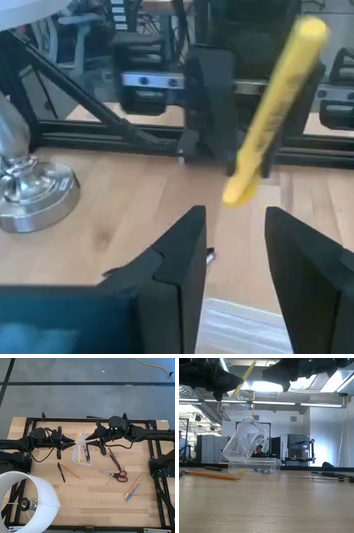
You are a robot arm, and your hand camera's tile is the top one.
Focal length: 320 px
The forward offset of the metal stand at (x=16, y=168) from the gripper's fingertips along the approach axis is 33 centimetres.
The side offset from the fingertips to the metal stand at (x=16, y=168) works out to 28 centimetres left.
